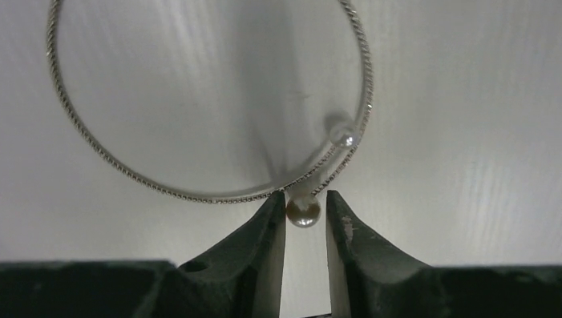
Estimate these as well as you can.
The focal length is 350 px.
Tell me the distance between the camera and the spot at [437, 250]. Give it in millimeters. 180
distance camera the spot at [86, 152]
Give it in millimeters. 139
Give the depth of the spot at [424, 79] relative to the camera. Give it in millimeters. 126
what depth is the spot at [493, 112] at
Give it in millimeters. 134
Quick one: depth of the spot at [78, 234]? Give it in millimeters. 163
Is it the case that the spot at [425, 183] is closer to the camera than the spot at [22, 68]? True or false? False.
